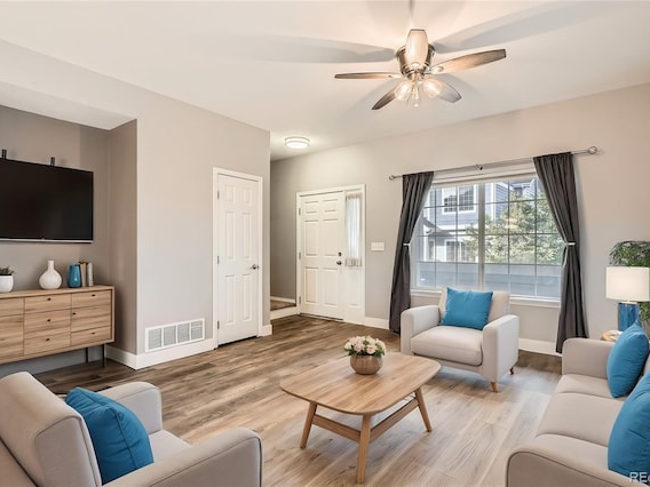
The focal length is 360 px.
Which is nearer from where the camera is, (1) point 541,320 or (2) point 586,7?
(2) point 586,7

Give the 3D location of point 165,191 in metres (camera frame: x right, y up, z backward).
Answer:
(-1.76, 0.58, -4.09)

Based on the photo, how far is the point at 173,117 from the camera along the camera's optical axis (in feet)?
13.6

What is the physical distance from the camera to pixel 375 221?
5.58 meters

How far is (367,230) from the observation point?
18.6 ft

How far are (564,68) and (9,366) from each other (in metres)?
5.96

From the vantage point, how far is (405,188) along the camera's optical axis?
5172 millimetres

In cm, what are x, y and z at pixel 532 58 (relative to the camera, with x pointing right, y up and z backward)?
(182, 161, -311)

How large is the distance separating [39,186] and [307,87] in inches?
115

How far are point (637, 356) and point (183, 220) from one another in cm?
417

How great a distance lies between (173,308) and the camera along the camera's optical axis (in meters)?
4.16

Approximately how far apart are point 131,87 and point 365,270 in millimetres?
3840

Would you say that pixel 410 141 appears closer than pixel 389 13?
No

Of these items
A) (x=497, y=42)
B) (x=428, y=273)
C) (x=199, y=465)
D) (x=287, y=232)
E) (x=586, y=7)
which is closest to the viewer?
(x=199, y=465)

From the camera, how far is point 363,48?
3004 millimetres

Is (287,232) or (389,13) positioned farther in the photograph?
(287,232)

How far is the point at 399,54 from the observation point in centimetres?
288

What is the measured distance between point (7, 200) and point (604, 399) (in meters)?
5.01

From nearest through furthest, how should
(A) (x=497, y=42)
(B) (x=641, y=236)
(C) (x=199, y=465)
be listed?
(C) (x=199, y=465)
(A) (x=497, y=42)
(B) (x=641, y=236)

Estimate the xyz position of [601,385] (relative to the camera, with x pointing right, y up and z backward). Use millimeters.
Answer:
(1652, -850, -2110)

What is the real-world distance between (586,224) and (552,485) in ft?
11.7

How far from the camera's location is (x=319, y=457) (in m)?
2.20

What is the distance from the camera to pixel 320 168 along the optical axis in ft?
20.8
